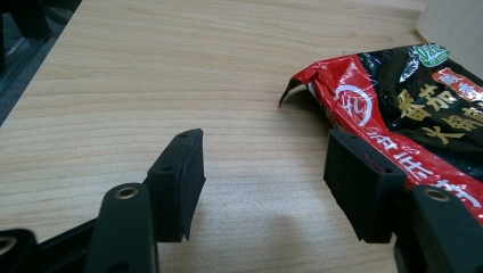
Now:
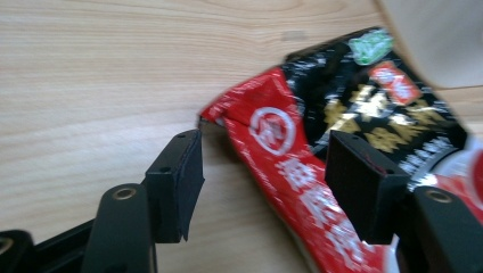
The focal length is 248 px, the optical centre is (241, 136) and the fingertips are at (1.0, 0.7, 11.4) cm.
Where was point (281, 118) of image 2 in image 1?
[361, 96]
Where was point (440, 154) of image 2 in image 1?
out of view
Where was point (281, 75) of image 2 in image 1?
[358, 61]
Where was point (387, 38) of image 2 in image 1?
[443, 50]
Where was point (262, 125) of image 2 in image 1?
[344, 97]
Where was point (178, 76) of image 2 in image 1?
[258, 70]
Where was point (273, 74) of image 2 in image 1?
[352, 59]
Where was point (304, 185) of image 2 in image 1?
[393, 149]
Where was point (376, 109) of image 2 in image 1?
[443, 102]
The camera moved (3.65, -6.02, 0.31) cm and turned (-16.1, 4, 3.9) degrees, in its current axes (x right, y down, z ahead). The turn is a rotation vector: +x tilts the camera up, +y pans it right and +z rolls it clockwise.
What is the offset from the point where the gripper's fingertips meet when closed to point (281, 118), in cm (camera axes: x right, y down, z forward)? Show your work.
Match in image 1: (361, 96)
Lens distortion: small
Corrected for the turn = (361, 96) rotated by (16.1, -4, -3.9) degrees = (345, 13)
Parallax in y = 13 - 118 = -105 px
Pixels from centre = 13 - 136 = -123 px
Depth = (focal length · move down - pixels from centre · move ahead) / parallax = (248 · (-6.02) - (-123) · 0.31) / (-105) = (-1492.96 - (-38.13)) / (-105) = -1454.83 / (-105) = 13.9 cm
Right of the camera = (x - centre x) · depth / focal length = (281 - 241) · 13.9 / 248 = 2.2 cm
Down from the camera = (y - centre y) · depth / focal length = (118 - 136) · 13.9 / 248 = -1.0 cm
From the fingertips = (right, down, depth) - fingertips = (2.2, -1.0, 13.9) - (1.0, 0.7, 11.4) = (1.2, -1.7, 2.5) cm
Would the fingertips close on that exact spot? no
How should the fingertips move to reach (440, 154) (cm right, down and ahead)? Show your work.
Match in image 1: out of view, so can't triangulate
Depth by eye ≈ 14.0 cm
Right of the camera = (x - centre x) · depth / focal length = (440 - 241) · 14.0 / 248 = 11.2 cm
Down from the camera = (y - centre y) · depth / focal length = (154 - 136) · 14.0 / 248 = 1.0 cm
From the fingertips = (right, down, depth) - fingertips = (11.2, 1.0, 14.0) - (1.0, 0.7, 11.4) = (10.2, 0.3, 2.6) cm
Would the fingertips close on that exact spot? no
